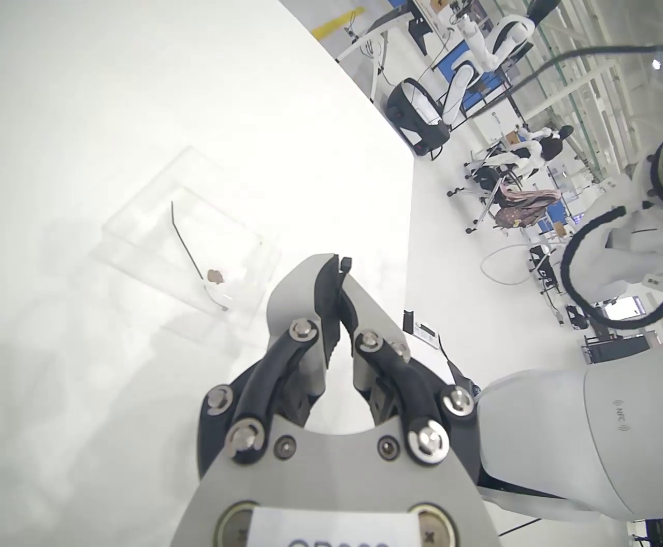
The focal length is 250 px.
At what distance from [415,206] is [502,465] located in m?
2.001

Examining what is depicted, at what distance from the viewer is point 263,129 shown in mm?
301

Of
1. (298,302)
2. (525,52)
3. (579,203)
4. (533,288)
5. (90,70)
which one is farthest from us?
(579,203)

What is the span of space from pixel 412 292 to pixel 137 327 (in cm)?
162.4

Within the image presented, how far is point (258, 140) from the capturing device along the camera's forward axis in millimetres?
289

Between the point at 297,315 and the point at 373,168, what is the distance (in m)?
0.436

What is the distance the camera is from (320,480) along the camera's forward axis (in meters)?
0.056

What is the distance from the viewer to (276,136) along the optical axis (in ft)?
1.025

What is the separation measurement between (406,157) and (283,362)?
62.8 cm

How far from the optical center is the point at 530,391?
0.385 metres

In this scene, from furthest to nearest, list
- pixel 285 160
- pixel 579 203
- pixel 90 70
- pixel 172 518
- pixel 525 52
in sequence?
pixel 579 203, pixel 525 52, pixel 285 160, pixel 90 70, pixel 172 518

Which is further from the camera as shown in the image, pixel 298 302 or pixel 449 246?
pixel 449 246

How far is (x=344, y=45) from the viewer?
7.615 feet

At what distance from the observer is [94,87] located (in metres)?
0.184

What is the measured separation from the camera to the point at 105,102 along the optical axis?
18.7 cm

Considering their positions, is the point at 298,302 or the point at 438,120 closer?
the point at 298,302

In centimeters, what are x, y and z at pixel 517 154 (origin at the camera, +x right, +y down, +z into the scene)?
(246.1, -162.8, 326.8)

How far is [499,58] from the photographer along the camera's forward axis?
174.8cm

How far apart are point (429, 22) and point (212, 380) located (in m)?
2.206

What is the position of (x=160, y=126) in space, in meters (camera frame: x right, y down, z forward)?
(-0.161, -0.133, 0.214)

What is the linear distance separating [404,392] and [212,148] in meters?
0.277

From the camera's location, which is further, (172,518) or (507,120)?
(507,120)

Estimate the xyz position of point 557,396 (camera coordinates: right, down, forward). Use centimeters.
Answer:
(32.5, 18.3, 34.4)
